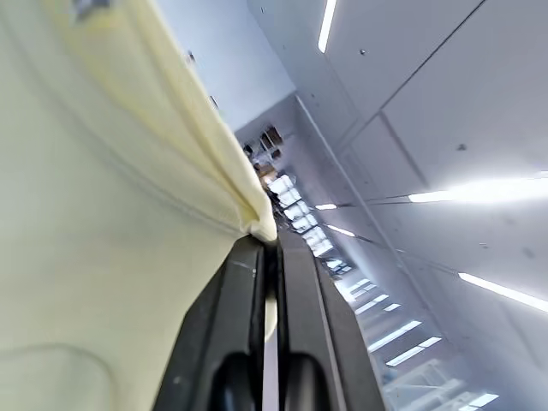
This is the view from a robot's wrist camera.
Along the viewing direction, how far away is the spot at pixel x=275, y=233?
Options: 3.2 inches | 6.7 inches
3.2 inches
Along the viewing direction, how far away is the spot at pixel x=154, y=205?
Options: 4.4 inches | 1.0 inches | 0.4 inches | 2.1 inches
4.4 inches
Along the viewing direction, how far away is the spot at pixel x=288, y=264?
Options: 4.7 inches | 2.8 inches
2.8 inches
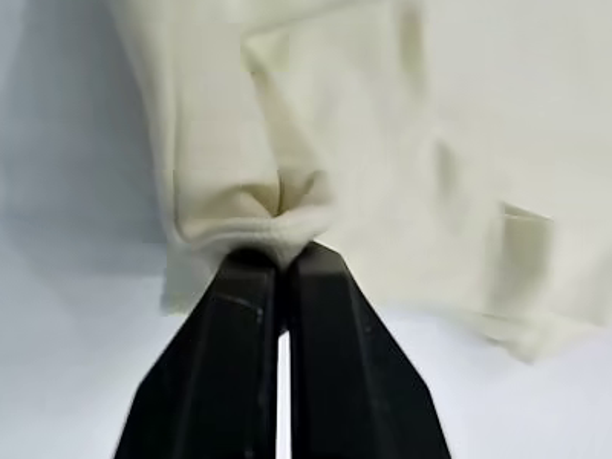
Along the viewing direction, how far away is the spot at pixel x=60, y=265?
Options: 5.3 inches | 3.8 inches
5.3 inches
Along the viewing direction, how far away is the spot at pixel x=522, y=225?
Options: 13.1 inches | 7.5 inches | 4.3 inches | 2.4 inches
7.5 inches
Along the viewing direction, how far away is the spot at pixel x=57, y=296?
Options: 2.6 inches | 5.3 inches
5.3 inches
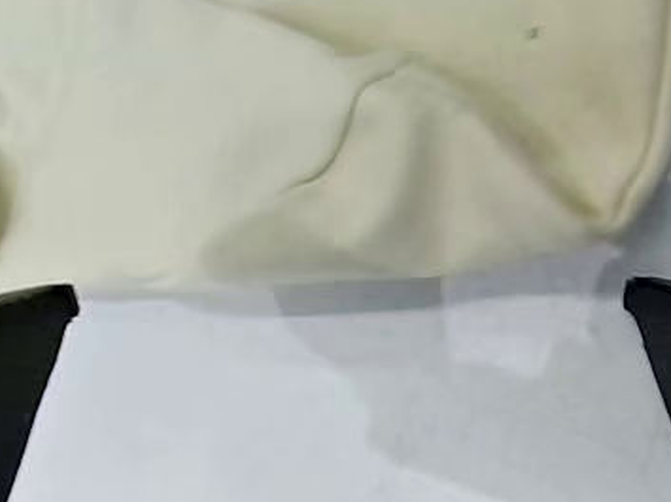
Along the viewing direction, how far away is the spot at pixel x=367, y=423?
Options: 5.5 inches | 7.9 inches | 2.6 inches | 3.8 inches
5.5 inches
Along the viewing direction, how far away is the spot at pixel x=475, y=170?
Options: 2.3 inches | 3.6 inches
3.6 inches
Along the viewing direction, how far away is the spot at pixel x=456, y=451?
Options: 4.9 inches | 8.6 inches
4.9 inches
